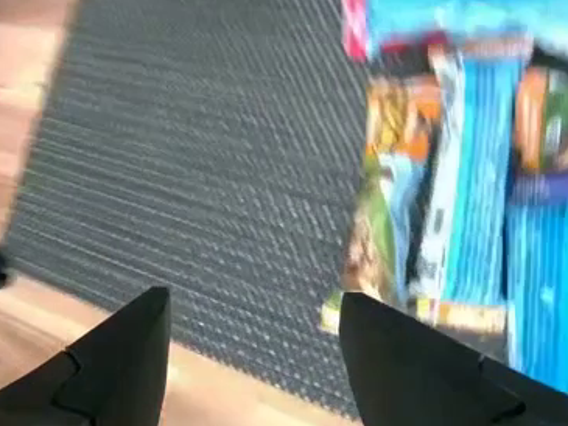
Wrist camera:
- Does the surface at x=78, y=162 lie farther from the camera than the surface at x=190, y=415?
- yes
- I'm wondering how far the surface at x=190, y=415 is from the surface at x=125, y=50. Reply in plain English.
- About 9.3 inches, straight-line.
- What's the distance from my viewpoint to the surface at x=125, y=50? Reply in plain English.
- About 13.0 inches from the camera.
